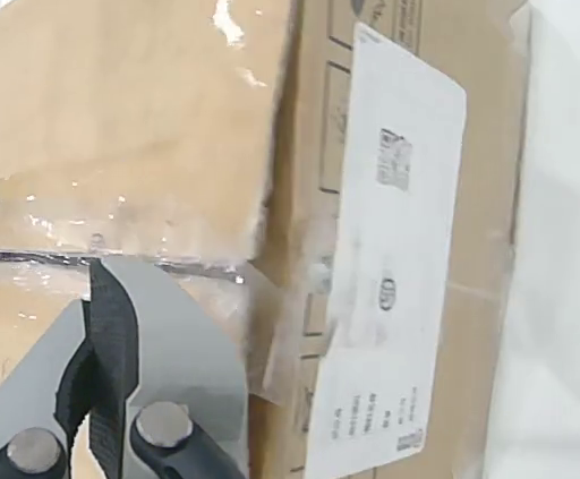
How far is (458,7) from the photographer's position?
0.722 ft

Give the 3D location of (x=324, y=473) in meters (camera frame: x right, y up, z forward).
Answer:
(0.010, -0.072, 0.173)

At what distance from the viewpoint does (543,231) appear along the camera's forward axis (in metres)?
0.27

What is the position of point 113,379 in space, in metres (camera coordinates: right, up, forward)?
(-0.031, -0.026, 0.094)

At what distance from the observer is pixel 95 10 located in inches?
8.04

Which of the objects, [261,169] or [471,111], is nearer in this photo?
[261,169]

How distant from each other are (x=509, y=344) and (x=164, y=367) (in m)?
0.23

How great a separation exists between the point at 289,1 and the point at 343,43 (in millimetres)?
22

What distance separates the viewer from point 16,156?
241 mm

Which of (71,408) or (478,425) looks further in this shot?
(478,425)

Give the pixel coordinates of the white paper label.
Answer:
(387, 264)

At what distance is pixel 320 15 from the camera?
158 millimetres

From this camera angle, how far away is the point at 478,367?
0.857 ft

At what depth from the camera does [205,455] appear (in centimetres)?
7.4

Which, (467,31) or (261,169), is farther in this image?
(467,31)

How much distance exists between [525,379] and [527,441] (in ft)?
0.09

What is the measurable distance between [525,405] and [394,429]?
0.306ft

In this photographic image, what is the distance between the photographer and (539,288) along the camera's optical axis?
0.27 m
